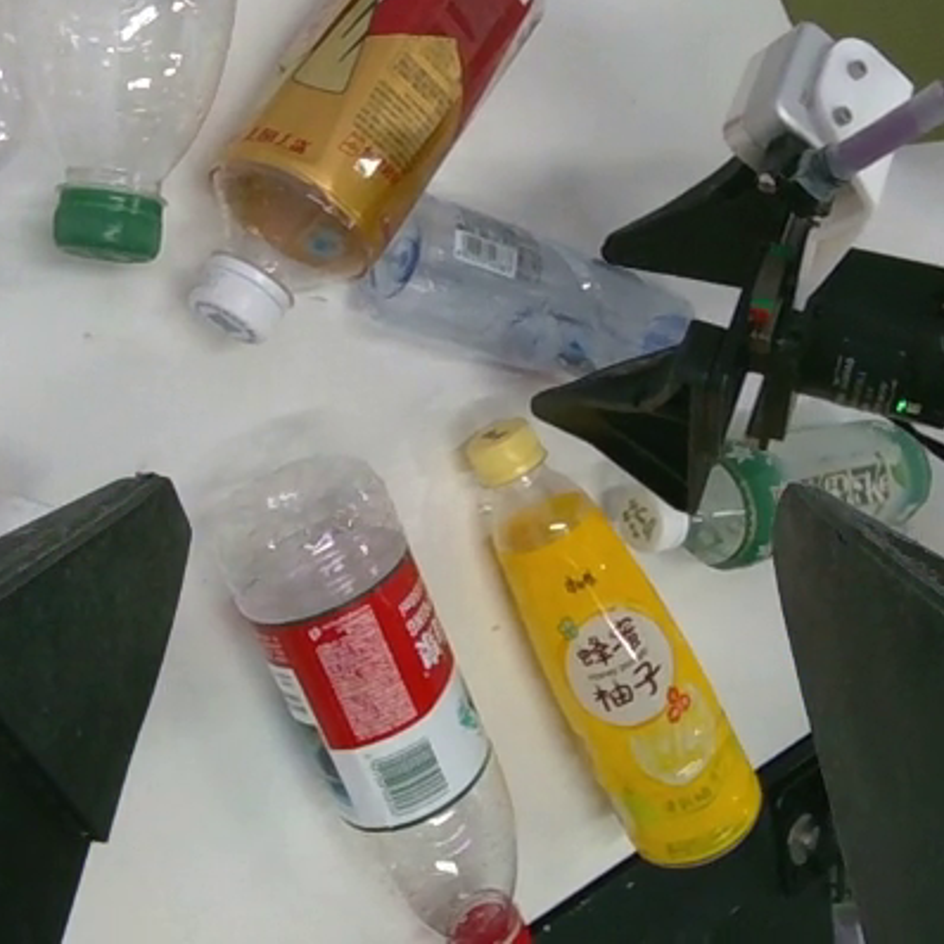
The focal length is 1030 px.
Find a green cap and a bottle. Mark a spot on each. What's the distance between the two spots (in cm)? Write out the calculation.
Green cap: pixel (105, 219), depth ≈ 31.1 cm
Bottle: pixel (629, 684), depth ≈ 43.9 cm
Difference across the image ≈ 24.9 cm
Depth difference = 43.9 - 31.1 = 12.8 cm
Distance = √(difference across the image² + depth difference²) = √(24.9² + 12.8²) = 28.0 cm
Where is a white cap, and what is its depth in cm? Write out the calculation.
Location: (238, 297)
Opposite edges: (203, 276), (275, 321)
Size in pixels = √((275 - 203)² + (321 - 276)²) = 85 px
Real size ≈ 2.7 cm
Depth = focal length · real size / size in pixels = 1030 · 2.7 / 85 = 32.7 cm
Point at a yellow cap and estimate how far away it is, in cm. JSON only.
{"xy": [504, 451], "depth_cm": 42.8}
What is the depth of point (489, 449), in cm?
42.9
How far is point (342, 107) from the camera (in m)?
0.34
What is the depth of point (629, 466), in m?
0.41
